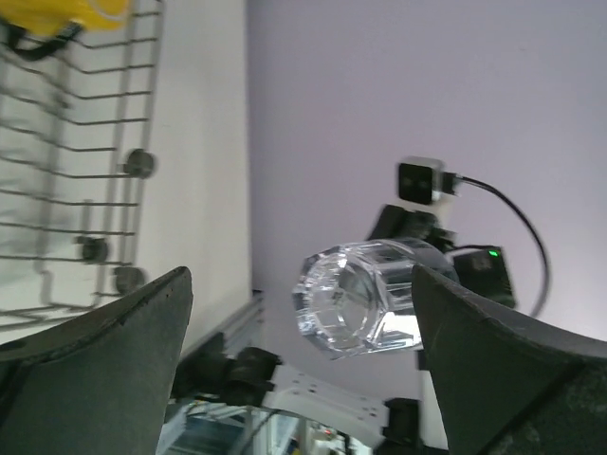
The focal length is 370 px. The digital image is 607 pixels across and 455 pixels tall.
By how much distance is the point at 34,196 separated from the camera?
0.354 metres

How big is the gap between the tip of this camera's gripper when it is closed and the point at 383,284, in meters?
0.068

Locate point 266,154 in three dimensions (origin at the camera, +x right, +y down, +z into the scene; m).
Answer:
(-0.093, -0.174, 0.876)

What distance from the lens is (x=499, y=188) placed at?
29.87 inches

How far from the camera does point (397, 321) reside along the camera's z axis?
199 mm

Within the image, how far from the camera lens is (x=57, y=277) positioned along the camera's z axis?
0.386 metres

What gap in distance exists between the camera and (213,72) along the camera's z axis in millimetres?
677

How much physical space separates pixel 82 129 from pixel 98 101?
1.66 inches

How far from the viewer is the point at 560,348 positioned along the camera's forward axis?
0.066 m

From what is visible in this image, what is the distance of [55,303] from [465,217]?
72.7 centimetres

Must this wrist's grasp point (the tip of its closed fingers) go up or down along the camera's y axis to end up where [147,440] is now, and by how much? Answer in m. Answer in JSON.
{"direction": "down", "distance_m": 0.043}

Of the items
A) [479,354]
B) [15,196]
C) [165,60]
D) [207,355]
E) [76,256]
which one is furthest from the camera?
[207,355]

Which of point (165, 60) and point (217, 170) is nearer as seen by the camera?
point (165, 60)

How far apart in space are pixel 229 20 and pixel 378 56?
315mm

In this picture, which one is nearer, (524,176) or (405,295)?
(405,295)

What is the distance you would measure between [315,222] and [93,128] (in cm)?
53.3

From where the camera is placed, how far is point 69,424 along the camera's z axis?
0.072m

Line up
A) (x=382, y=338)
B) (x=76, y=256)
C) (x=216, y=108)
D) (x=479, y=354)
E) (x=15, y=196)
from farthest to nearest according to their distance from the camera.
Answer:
1. (x=216, y=108)
2. (x=76, y=256)
3. (x=15, y=196)
4. (x=382, y=338)
5. (x=479, y=354)

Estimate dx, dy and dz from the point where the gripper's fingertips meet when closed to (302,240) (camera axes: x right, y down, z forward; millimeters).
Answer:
(-8, 10, 739)

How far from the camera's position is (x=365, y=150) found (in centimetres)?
81.8

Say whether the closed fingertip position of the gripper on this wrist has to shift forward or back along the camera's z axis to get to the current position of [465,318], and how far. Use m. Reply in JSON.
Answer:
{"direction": "back", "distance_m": 0.051}

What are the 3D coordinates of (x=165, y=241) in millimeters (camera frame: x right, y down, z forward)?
(-215, 20, 561)

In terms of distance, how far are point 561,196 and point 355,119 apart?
448 millimetres

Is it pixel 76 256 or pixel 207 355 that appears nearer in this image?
pixel 76 256

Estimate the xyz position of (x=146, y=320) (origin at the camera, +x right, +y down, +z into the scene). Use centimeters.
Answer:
(-4.6, 2.7, 10.6)

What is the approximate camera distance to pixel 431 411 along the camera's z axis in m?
0.509

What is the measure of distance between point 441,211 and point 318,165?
51.0 centimetres
